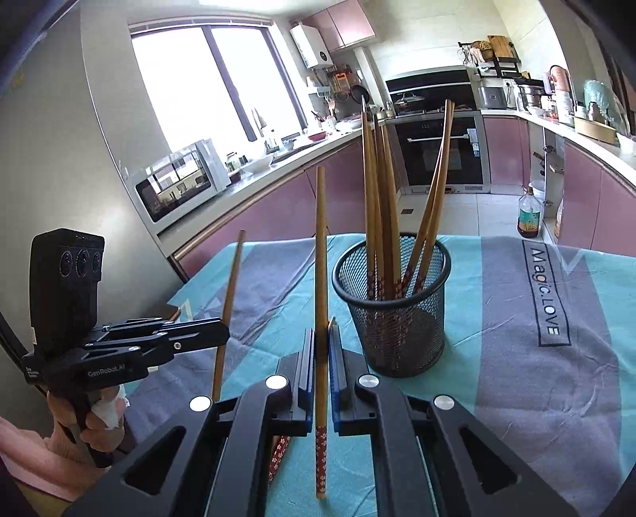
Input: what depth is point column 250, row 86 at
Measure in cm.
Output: About 143.7 cm from the camera.
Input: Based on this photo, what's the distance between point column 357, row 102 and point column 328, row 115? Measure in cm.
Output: Straight line: 46.6 cm.
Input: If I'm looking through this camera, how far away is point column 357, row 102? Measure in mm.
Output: The depth is 2031 mm.
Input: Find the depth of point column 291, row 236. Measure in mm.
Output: I'd estimate 1034 mm.
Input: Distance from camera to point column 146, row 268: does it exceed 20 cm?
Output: Yes
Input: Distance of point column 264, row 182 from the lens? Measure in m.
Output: Maybe 0.882 m.
